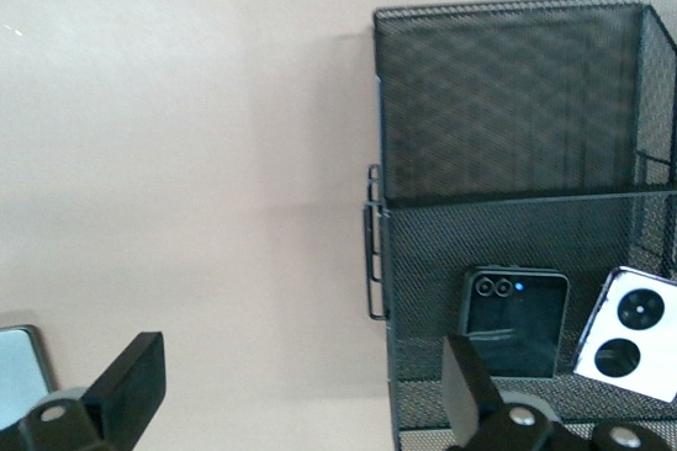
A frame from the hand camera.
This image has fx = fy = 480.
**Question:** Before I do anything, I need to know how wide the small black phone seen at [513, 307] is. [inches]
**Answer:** 3.0 inches

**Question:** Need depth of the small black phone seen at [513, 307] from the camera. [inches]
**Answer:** 14.5 inches

